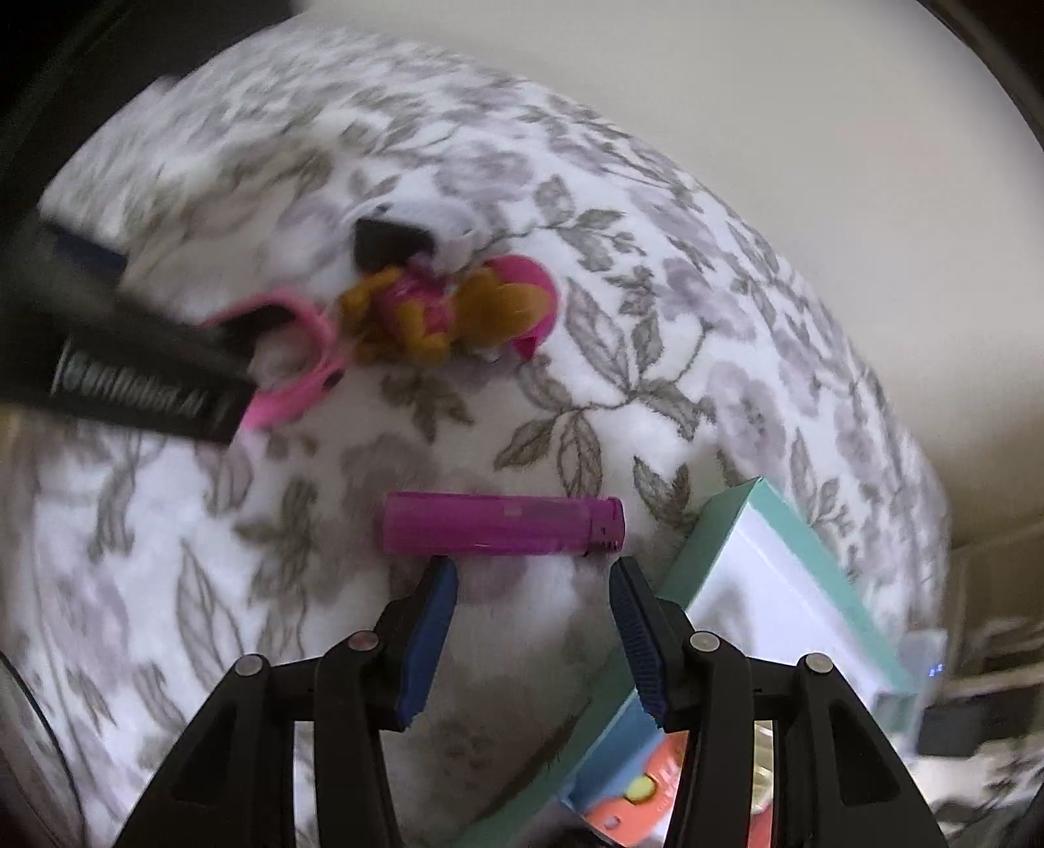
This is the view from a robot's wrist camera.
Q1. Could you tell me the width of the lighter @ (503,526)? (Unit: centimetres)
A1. roughly 1.9 cm

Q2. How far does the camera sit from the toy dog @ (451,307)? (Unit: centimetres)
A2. Its depth is about 12.7 cm.

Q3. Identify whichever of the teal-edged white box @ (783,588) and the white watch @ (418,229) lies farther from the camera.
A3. The teal-edged white box is farther.

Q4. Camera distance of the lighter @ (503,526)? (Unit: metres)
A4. Roughly 0.122 m from the viewpoint.

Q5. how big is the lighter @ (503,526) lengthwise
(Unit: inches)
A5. around 3.1 in

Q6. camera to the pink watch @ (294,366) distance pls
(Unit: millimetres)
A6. That's 127 mm.

